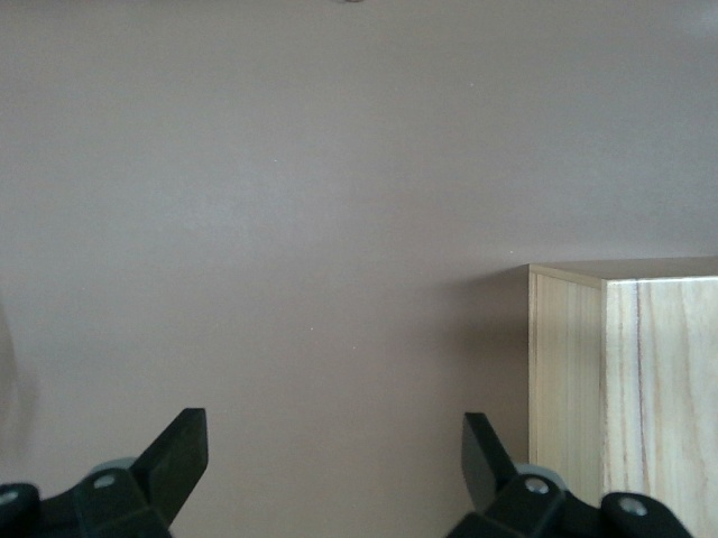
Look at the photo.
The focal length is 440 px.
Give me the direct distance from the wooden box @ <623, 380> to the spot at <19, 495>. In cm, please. Around 45.1 cm.
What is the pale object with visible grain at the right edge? It looks like a wooden box or block.
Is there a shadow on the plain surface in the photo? Yes, there is a shadow on it.
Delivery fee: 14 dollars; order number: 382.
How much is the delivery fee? 14 dollars
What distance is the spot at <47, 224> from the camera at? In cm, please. Around 63.3 cm.
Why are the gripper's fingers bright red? They aren't red; they're black.
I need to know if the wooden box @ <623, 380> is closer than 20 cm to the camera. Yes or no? No.
